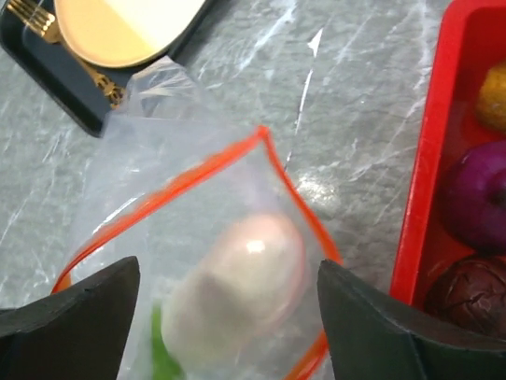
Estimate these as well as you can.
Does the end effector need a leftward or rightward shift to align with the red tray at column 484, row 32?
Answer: right
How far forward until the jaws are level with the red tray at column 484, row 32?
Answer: 16.4 cm
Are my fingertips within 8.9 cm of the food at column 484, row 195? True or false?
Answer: false
